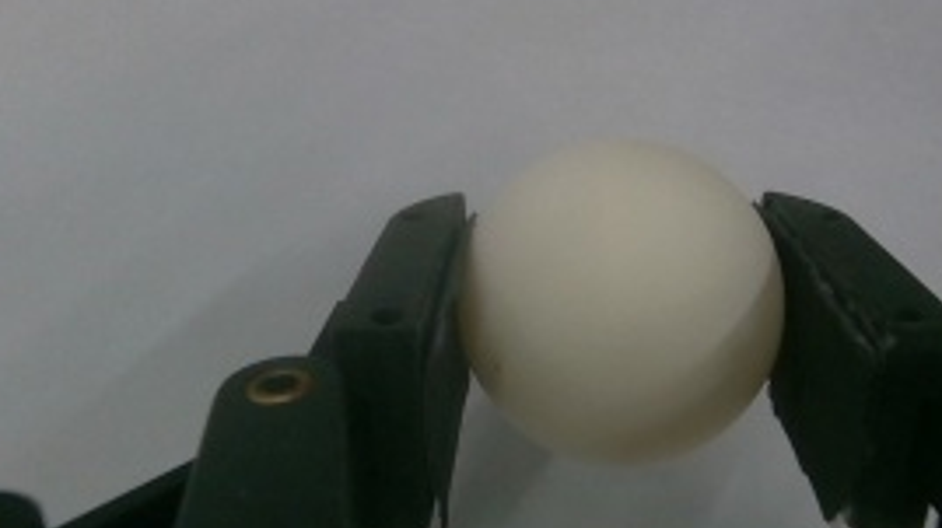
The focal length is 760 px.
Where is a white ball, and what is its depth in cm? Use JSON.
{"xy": [625, 305], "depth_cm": 6.8}
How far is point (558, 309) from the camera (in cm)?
7.0
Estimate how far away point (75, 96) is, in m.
0.148
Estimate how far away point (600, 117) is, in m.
0.168
